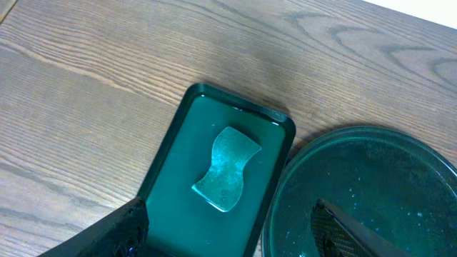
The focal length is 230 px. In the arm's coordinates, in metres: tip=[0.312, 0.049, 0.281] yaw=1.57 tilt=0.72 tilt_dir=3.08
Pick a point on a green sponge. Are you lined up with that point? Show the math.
Green sponge: at (219, 186)
Spot straight below the gripper: (219, 196)
Error right in the picture ≈ 0.001 m
Error up in the picture ≈ 0.015 m
Picture right, in the arm's axes = (cos(yaw), sin(yaw)) = (cos(1.57), sin(1.57)) = (0.001, 1.000)
Picture up, in the arm's axes = (-sin(yaw), cos(yaw)) = (-1.000, 0.001)
Move = error right × picture right + error up × picture up = 0.001 × (0.001, 1.000) + 0.015 × (-1.000, 0.001) = (-0.015, 0.001) m
Target = tip + move = (0.312, 0.049) + (-0.015, 0.001) = (0.297, 0.050) m
Length of the move = √((-0.015)² + 0.001²) = 0.015 m
Lined up (within 0.02 m)? 0.015 < 0.02, so yes
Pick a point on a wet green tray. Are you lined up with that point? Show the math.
Wet green tray: at (194, 230)
Spot straight below the gripper: (219, 196)
Error right in the picture ≈ -0.037 m
Error up in the picture ≈ -0.052 m
Picture right, in the arm's axes = (cos(yaw), sin(yaw)) = (cos(1.57), sin(1.57)) = (0.001, 1.000)
Picture up, in the arm's axes = (-sin(yaw), cos(yaw)) = (-1.000, 0.001)
Move = error right × picture right + error up × picture up = -0.037 × (0.001, 1.000) + (-0.052) × (-1.000, 0.001) = (0.052, -0.037) m
Target = tip + move = (0.312, 0.049) + (0.052, -0.037) = (0.364, 0.012) m
Length of the move = √(0.052² + (-0.037)²) = 0.064 m
Lined up (within 0.02 m)? 0.064 ≥ 0.02, so no
